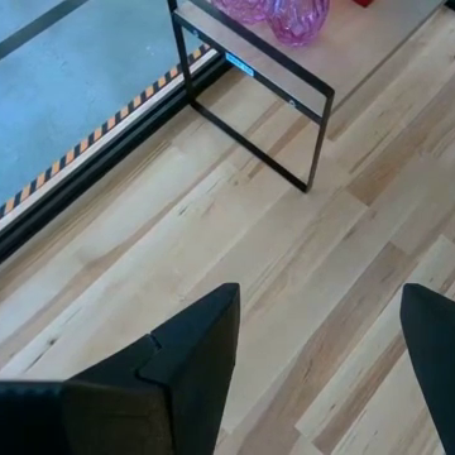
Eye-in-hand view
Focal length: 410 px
the pink vase @ [293, 32] distance from fingertips ... 347 mm.
